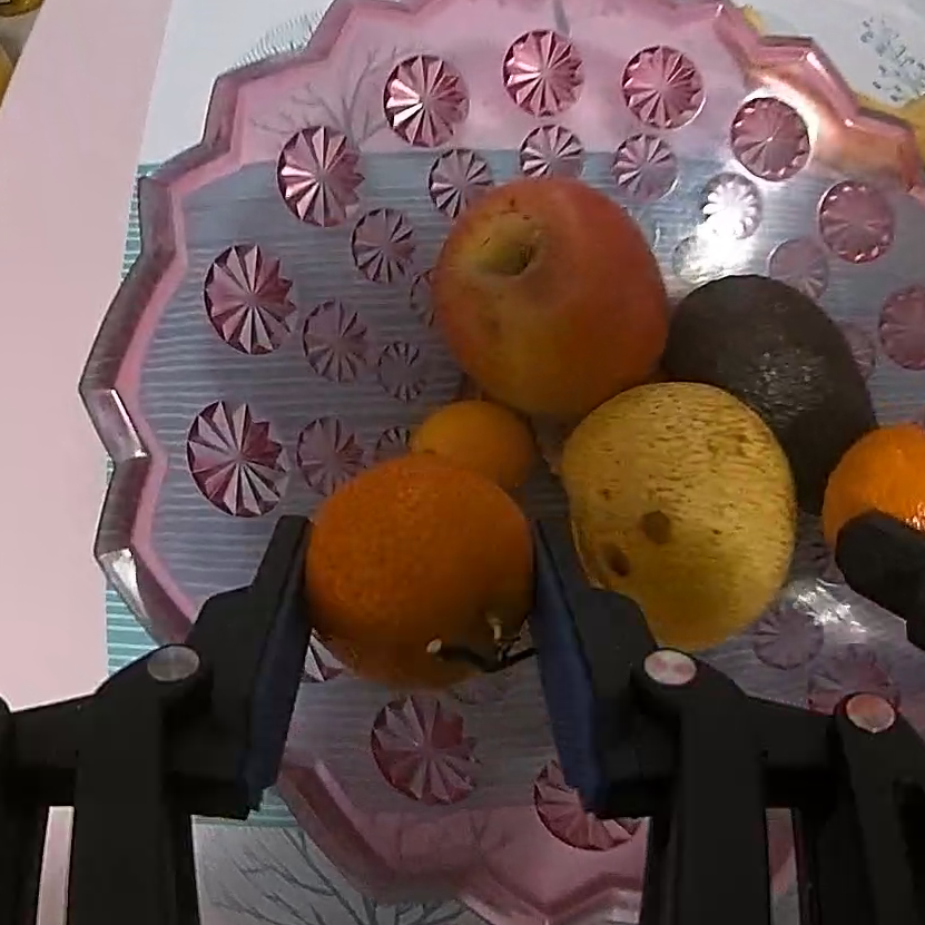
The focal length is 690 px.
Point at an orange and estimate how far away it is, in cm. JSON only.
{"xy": [416, 557], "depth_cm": 9.7}
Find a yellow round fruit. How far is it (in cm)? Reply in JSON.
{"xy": [682, 507], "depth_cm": 13.4}
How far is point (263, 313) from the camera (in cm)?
18.1
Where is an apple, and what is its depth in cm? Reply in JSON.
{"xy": [547, 281], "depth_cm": 16.7}
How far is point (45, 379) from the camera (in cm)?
21.3
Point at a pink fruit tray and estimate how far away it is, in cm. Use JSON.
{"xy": [268, 351], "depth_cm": 18.0}
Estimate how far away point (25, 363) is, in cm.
21.5
